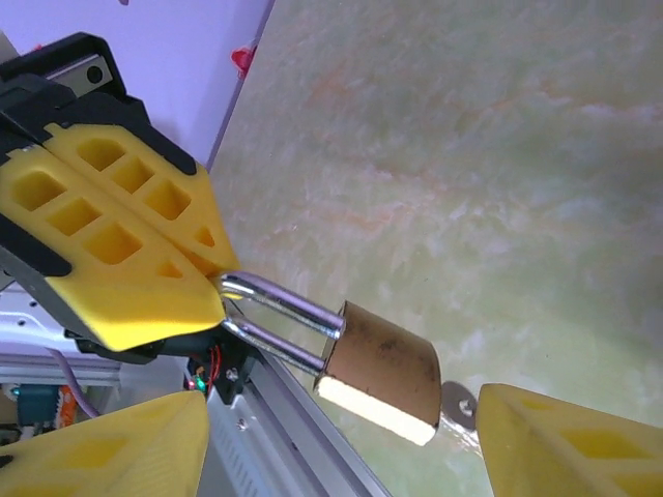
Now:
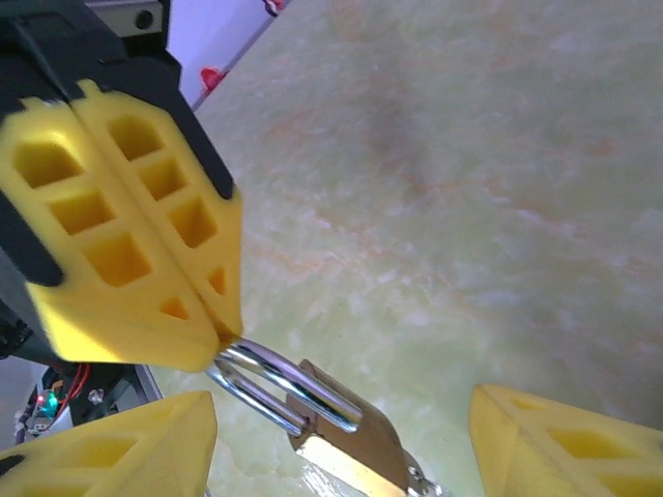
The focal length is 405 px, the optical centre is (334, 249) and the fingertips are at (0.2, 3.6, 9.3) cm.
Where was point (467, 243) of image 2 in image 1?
[533, 158]
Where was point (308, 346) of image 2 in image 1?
[397, 295]
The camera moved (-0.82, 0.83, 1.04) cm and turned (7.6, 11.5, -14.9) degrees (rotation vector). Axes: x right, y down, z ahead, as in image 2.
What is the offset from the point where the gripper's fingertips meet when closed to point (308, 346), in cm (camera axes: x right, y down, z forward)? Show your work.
Match in image 1: (397, 295)
Lens distortion: small, but the shift is too small to rely on once the turn is undone
Estimated depth ≈ 27.4 cm
Right of the camera = (x - centre x) · depth / focal length = (308 - 334) · 27.4 / 405 = -1.8 cm
Down from the camera = (y - centre y) · depth / focal length = (346 - 249) · 27.4 / 405 = 6.6 cm
Offset = (right, down, depth) - fingertips = (-1.8, 6.6, 27.4) - (0.2, 3.6, 9.3) = (-2.0, 3.0, 18.1) cm
Is that point where the fingertips would close? no
